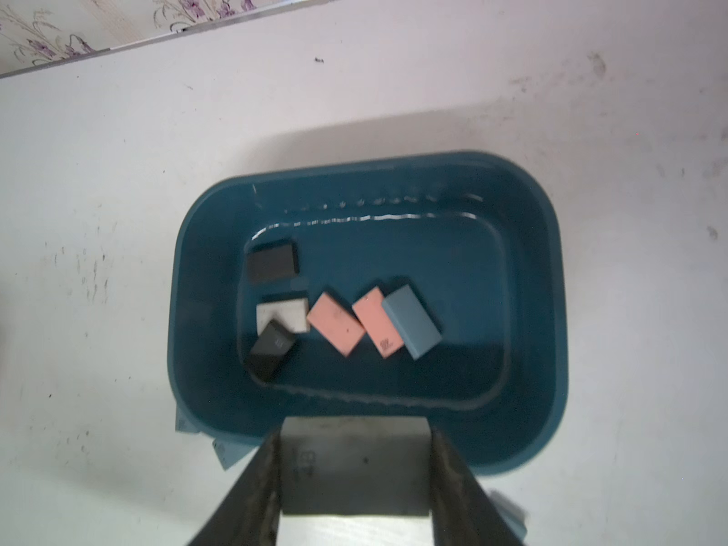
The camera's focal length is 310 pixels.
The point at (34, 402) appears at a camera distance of 32.2 cm.
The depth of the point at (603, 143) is 22.2 cm.
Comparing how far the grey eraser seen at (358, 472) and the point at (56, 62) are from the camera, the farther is the point at (56, 62).
